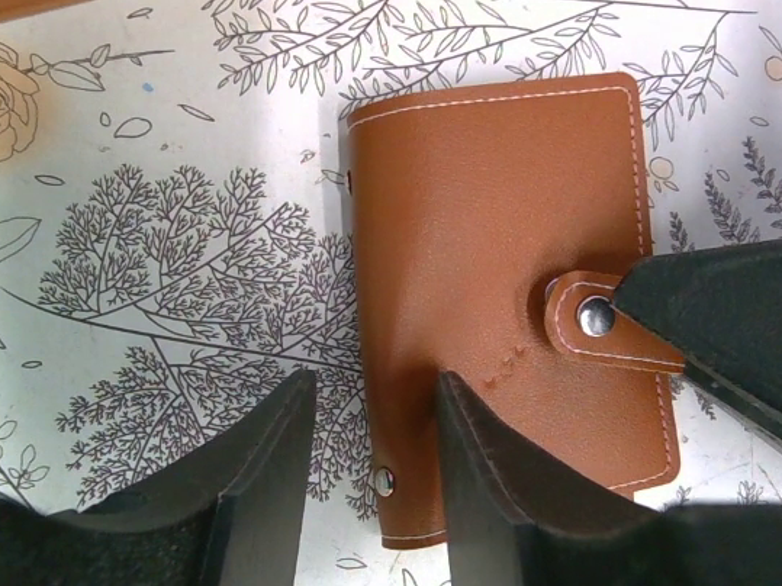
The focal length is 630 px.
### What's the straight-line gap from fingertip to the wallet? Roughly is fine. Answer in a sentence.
The wallet is located 6 cm from the end effector's fingertips.

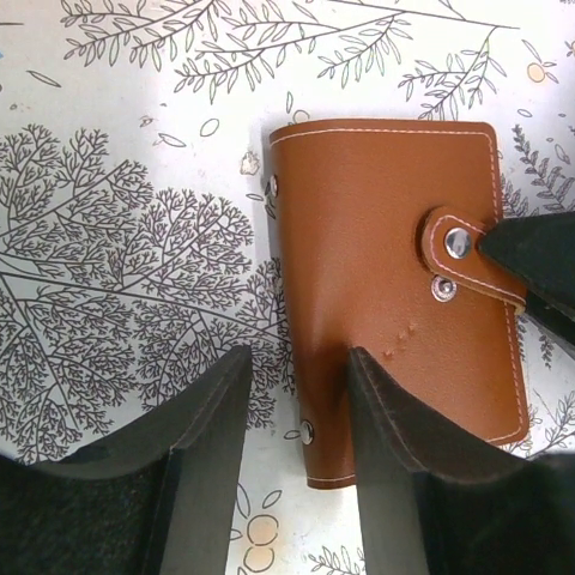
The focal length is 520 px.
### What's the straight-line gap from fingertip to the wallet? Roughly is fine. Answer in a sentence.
The wallet is located 6 cm from the end effector's fingertips.

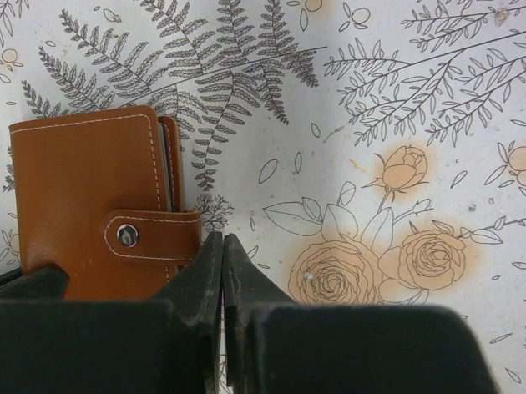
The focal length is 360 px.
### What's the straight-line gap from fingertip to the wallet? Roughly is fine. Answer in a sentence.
The wallet is located 5 cm from the end effector's fingertips.

